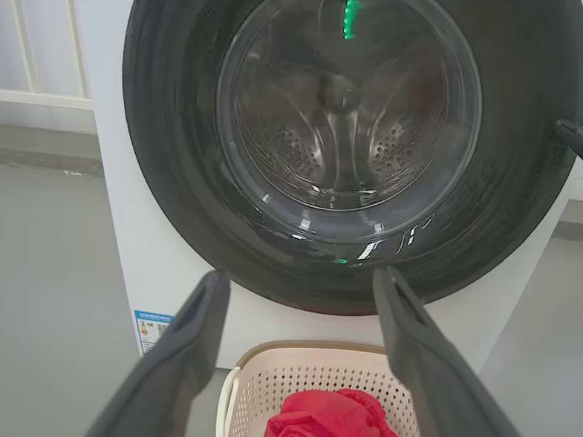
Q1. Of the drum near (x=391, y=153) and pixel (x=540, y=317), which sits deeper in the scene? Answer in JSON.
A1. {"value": "pixel (x=540, y=317)"}

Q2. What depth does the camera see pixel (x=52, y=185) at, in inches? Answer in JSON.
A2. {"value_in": 53.2}

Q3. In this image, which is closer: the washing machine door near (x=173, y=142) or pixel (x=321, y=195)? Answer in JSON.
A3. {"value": "washing machine door near (x=173, y=142)"}

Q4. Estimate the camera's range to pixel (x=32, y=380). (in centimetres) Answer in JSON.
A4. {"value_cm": 64.0}

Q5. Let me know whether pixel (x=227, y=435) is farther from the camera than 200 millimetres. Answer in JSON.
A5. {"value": true}

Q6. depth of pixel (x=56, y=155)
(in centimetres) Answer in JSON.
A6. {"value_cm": 144.4}

